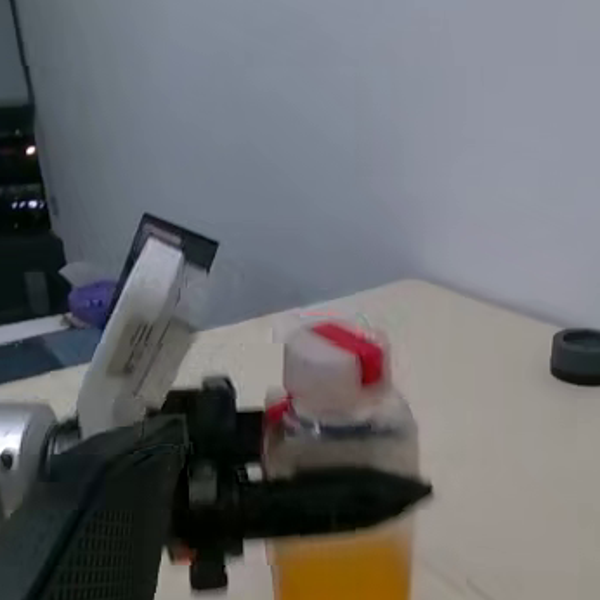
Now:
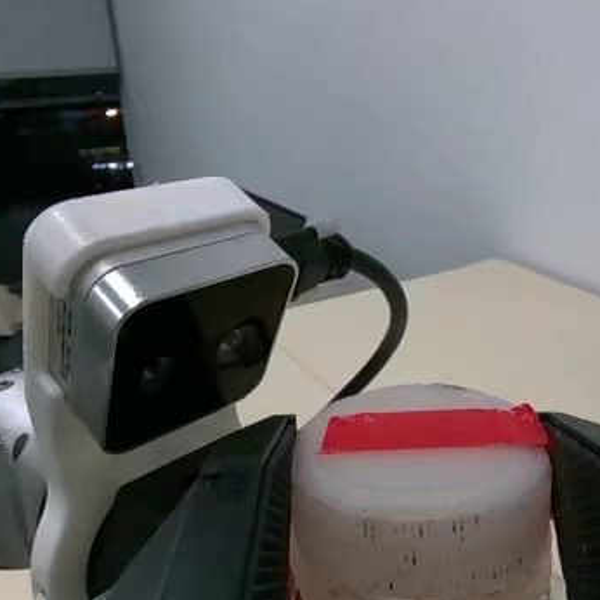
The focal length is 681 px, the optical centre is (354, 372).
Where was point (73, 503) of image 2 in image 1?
moved
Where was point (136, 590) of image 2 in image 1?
on the gripper
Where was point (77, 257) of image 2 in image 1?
moved
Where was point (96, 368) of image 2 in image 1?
moved
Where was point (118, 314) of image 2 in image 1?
moved
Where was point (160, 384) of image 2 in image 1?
moved
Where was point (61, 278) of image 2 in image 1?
moved
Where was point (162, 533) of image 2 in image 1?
on the gripper
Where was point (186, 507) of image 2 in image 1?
on the gripper
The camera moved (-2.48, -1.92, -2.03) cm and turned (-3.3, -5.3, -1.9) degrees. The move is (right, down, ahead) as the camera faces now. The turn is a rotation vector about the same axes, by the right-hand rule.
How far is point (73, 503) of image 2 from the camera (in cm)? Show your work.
In image 1: it moved, so can't triangulate
Depth ≈ 14.1 cm
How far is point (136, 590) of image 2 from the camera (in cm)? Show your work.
In image 1: it moves with the camera, so can't triangulate
Depth ≈ 6.5 cm
